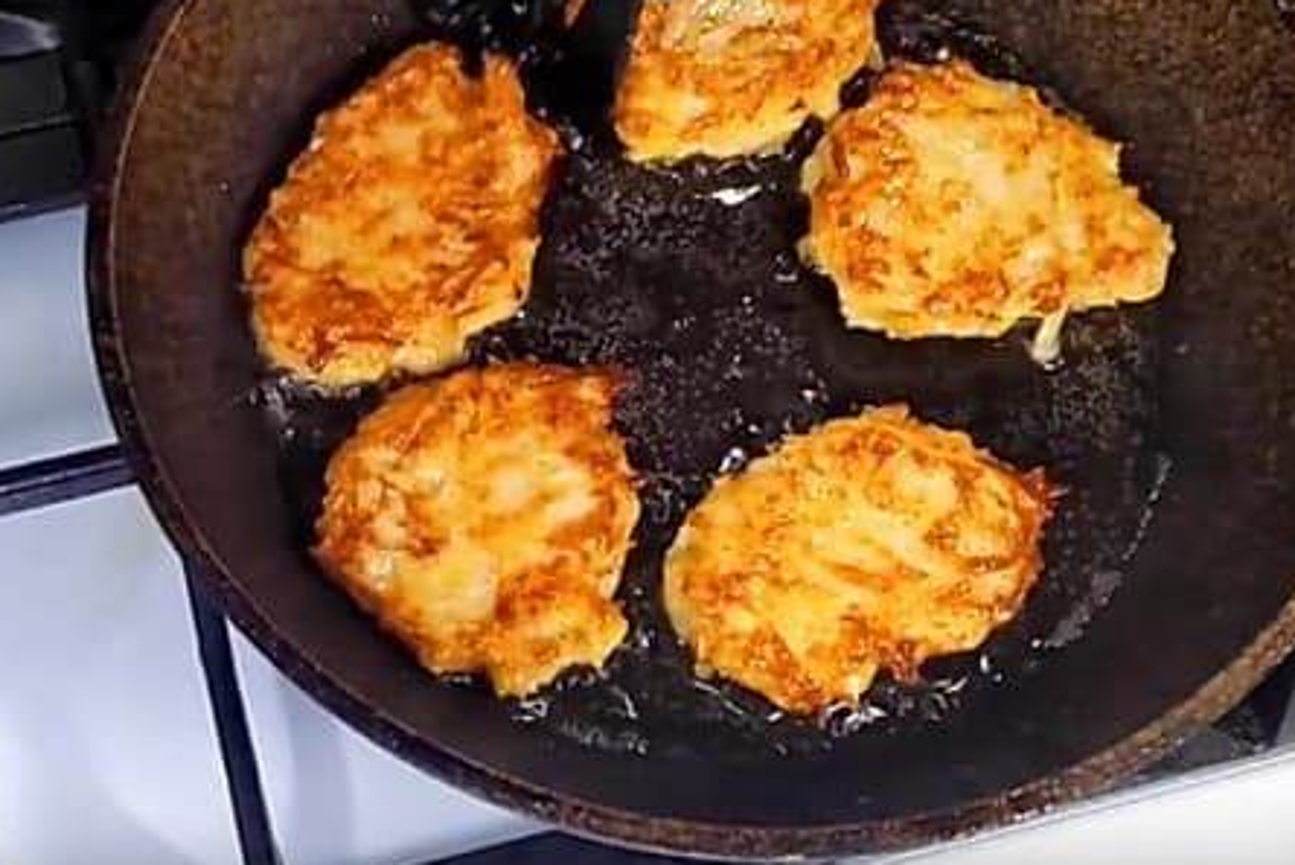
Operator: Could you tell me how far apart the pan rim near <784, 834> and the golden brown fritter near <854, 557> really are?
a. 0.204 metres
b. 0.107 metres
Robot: b
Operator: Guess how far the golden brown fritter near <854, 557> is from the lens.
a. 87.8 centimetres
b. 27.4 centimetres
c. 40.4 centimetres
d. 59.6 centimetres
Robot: a
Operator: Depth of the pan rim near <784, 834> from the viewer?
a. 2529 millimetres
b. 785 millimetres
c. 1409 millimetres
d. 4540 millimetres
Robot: b
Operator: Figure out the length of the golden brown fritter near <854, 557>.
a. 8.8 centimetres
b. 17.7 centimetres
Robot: a
